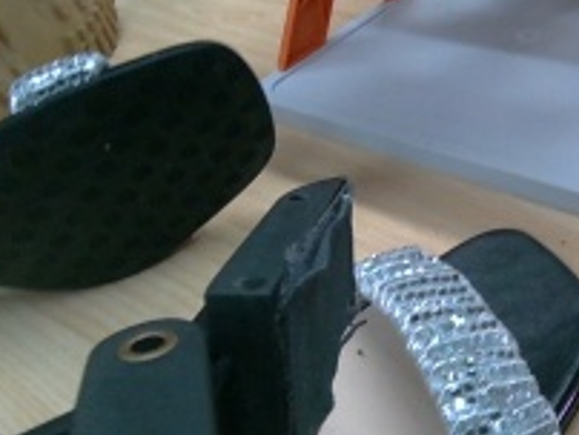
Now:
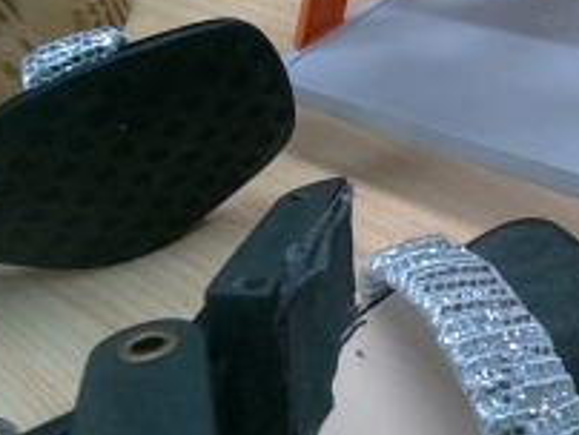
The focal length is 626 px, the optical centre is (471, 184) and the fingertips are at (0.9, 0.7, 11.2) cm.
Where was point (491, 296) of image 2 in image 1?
[459, 304]
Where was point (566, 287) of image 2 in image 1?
[536, 294]
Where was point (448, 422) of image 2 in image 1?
[419, 426]
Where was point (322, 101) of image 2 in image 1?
[305, 120]
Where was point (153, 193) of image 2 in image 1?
[139, 211]
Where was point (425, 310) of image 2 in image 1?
[396, 318]
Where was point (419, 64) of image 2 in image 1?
[399, 81]
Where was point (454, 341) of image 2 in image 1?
[422, 347]
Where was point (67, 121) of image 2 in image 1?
[52, 142]
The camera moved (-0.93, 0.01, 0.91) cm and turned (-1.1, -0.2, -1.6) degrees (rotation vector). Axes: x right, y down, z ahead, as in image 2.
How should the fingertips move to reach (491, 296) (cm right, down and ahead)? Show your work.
Match in image 1: (459, 304)
Lens distortion: small
Corrected for the turn = (459, 304) rotated by (1.1, 0.2, 1.6) degrees = (458, 291)
Disparity in x = 458 − 491 = -33 px
Pixels from centre = 458 − 471 = -13 px
Depth = (focal length × move right − pixels from centre × move ahead) ÷ disparity = (626 × (-0.93) − (-13) × 0.91) ÷ (-33) = (-582.18 − (-11.83)) ÷ (-33) = -570.35 ÷ (-33) = 17.3 cm
Right of the camera = (x − centre x) × depth ÷ focal length = (491 − 471) × 17.3 ÷ 626 = 0.6 cm
Down from the camera = (y − centre y) × depth ÷ focal length = (296 − 184) × 17.3 ÷ 626 = 3.1 cm
Offset = (right, down, depth) − fingertips = (0.6, 3.1, 17.3) − (0.9, 0.7, 11.2) = (-0.3, 2.4, 6.1) cm
Between the fingers? no
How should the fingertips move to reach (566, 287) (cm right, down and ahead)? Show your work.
Match in image 1: (536, 294)
Lens distortion: small
Corrected for the turn = (536, 294) rotated by (1.1, 0.2, 1.6) degrees = (535, 283)
Disparity in x = 535 − 566 = -31 px
Pixels from centre = 535 − 471 = 64 px
Depth = (focal length × move right − pixels from centre × move ahead) ÷ disparity = (626 × (-0.93) − 64 × 0.91) ÷ (-31) = (-582.18 − 58.24) ÷ (-31) = -640.42 ÷ (-31) = 20.7 cm
Right of the camera = (x − centre x) × depth ÷ focal length = (566 − 471) × 20.7 ÷ 626 = 3.1 cm
Down from the camera = (y − centre y) × depth ÷ focal length = (287 − 184) × 20.7 ÷ 626 = 3.4 cm
Offset = (right, down, depth) − fingertips = (3.1, 3.4, 20.7) − (0.9, 0.7, 11.2) = (2.2, 2.7, 9.5) cm
Between the fingers? no
